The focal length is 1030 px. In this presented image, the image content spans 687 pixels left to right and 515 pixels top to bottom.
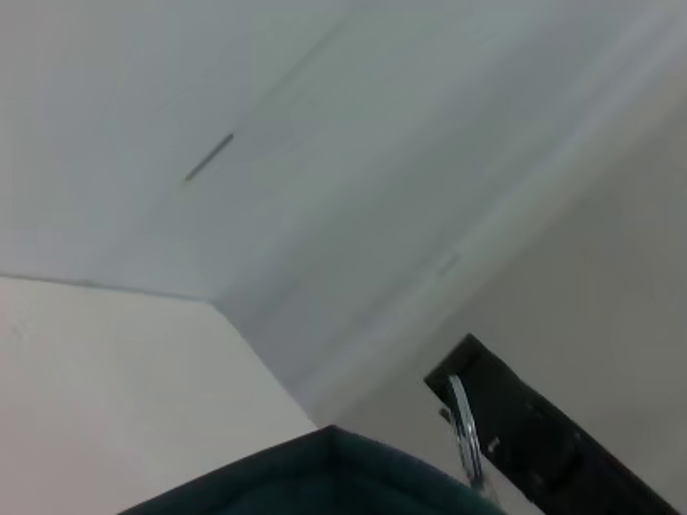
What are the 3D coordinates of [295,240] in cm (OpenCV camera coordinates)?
(-4.2, -1.5, 90.5)

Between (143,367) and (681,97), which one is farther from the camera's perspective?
(681,97)

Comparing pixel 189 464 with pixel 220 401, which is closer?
pixel 189 464

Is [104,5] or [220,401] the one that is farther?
[220,401]

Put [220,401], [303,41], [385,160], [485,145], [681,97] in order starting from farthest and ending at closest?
[681,97] > [485,145] > [385,160] > [220,401] > [303,41]

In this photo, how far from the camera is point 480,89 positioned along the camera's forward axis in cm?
91.4

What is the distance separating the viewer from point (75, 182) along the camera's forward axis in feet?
1.913

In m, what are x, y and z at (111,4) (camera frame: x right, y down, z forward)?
(-0.107, -0.117, 0.476)

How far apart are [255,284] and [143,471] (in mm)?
351

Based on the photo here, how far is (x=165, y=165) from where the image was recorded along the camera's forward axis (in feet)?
2.090

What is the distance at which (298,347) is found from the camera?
1200 millimetres

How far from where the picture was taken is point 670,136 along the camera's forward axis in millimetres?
1649

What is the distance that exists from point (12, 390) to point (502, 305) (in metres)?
1.230

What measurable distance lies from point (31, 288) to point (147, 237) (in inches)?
3.62

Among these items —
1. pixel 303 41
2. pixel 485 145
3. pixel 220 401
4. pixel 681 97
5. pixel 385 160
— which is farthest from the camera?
pixel 681 97

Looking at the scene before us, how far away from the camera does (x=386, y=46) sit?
0.711 m

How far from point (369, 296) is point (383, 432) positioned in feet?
1.795

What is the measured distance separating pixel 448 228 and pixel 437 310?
1.274 ft

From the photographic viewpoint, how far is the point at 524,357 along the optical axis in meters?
1.698

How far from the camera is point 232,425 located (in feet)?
2.463

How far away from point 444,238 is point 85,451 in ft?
2.491

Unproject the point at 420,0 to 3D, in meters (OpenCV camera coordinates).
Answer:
(0.052, -0.174, 0.692)

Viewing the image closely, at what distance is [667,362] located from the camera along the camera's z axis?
1.663 m
